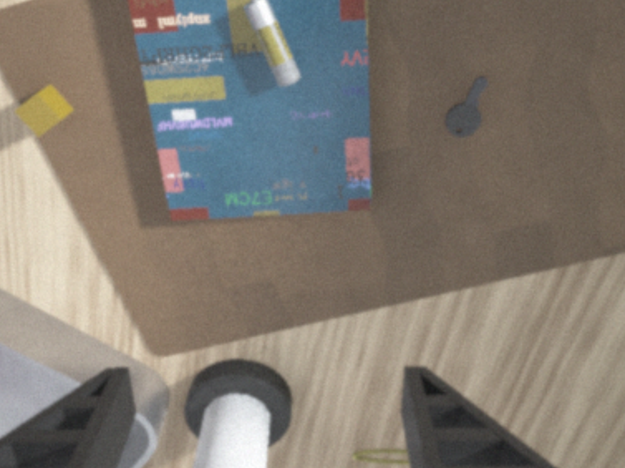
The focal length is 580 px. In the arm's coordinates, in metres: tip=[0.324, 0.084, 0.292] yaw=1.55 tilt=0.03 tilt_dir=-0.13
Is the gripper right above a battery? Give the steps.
Battery: pixel (272, 40)
Where the gripper would land: (300, 72)
Offset right in the picture ≈ -0.015 m
Offset up in the picture ≈ 0.022 m
Picture right, in the arm's axes = (cos(yaw), sin(yaw)) = (cos(1.55), sin(1.55)) = (0.021, 1.000)
Picture up, in the arm's axes = (-sin(yaw), cos(yaw)) = (-1.000, 0.021)
Move = offset right · picture right + offset up · picture up = -0.015 · (0.021, 1.000) + 0.022 · (-1.000, 0.021) = (-0.022, -0.015) m
Goal = tip + move = (0.324, 0.084) + (-0.022, -0.015) = (0.302, 0.069) m
Distance to move = √((-0.022)² + (-0.015)²) = 0.027 m
Lined up (within 0.02 m)? 0.027 ≥ 0.02, so no
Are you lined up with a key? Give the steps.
Key: pixel (466, 112)
Where the gripper would land: (300, 72)
Offset right in the picture ≈ 0.109 m
Offset up in the picture ≈ -0.029 m
Picture right, in the arm's axes = (cos(yaw), sin(yaw)) = (cos(1.55), sin(1.55)) = (0.021, 1.000)
Picture up, in the arm's axes = (-sin(yaw), cos(yaw)) = (-1.000, 0.021)
Move = offset right · picture right + offset up · picture up = 0.109 · (0.021, 1.000) + (-0.029) · (-1.000, 0.021) = (0.031, 0.108) m
Goal = tip + move = (0.324, 0.084) + (0.031, 0.108) = (0.355, 0.192) m
Distance to move = √(0.031² + 0.108²) = 0.112 m
Lined up (within 0.02 m)? 0.112 ≥ 0.02, so no
